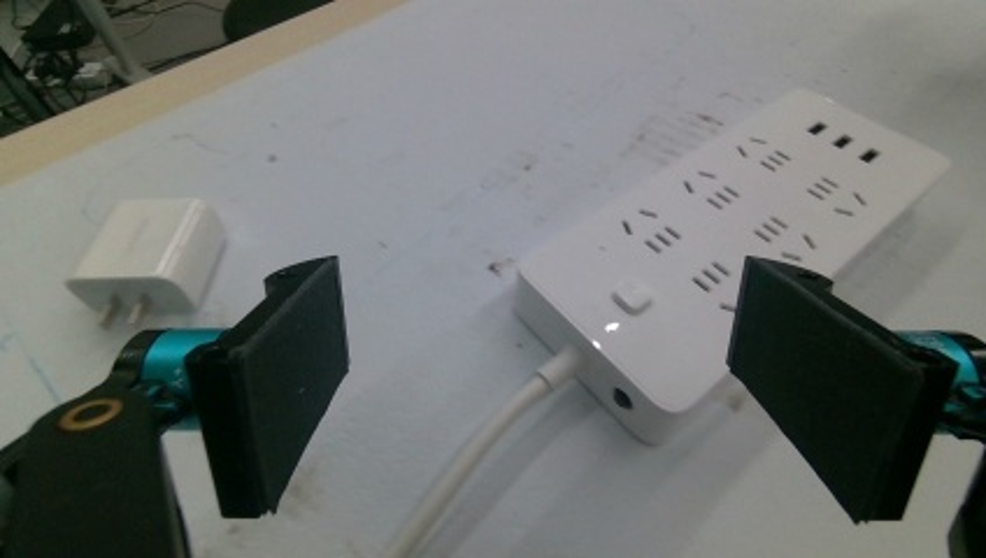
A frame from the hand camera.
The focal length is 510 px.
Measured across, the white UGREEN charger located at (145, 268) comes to 52 mm.
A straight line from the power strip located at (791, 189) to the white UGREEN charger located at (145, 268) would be 289 mm long.
